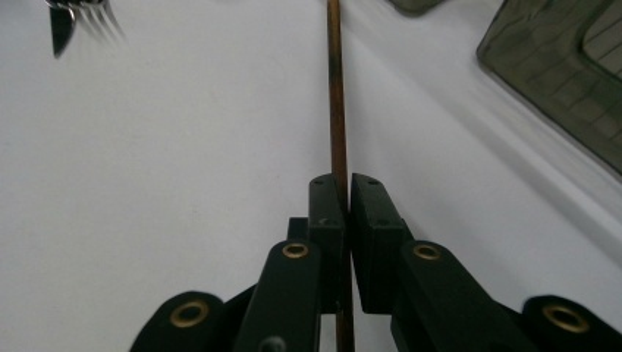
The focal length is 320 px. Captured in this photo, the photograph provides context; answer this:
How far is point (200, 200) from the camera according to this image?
5.41 inches

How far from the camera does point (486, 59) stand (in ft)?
0.50

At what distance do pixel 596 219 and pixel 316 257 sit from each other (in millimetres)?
124

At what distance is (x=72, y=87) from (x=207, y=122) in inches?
3.26

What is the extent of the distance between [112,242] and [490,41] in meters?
0.19

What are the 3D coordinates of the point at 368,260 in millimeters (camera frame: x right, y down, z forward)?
(13, 19, 73)

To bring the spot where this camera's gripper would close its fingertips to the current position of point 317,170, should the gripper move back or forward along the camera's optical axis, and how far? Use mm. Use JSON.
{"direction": "forward", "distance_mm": 27}

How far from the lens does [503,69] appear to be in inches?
5.83

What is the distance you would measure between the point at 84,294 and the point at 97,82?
111mm

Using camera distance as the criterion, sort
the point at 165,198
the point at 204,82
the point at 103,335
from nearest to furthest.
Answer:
the point at 103,335 → the point at 165,198 → the point at 204,82

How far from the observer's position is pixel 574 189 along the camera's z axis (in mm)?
129

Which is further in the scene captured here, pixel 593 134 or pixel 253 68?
pixel 253 68

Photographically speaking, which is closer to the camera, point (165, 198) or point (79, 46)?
point (165, 198)

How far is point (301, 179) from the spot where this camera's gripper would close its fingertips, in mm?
30

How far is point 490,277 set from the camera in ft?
0.38

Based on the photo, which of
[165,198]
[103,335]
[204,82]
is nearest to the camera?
[103,335]

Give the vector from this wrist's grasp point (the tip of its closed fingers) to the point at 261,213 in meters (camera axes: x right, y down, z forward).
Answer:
(-0.029, 0.009, 0.021)

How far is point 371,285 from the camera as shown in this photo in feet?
0.24

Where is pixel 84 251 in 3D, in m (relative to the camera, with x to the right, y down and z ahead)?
(-0.093, 0.031, 0.130)

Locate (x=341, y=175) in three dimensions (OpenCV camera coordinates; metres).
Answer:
(0.012, 0.000, 0.123)

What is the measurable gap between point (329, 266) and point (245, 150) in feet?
0.29

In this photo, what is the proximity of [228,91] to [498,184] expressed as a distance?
5.19 inches

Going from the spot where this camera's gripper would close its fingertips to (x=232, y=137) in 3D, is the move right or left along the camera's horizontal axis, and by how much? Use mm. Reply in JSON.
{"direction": "left", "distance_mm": 46}

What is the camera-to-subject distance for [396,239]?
7.2cm

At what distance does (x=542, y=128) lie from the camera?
14.2 centimetres

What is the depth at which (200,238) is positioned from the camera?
13.0 centimetres

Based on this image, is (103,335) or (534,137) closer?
(103,335)
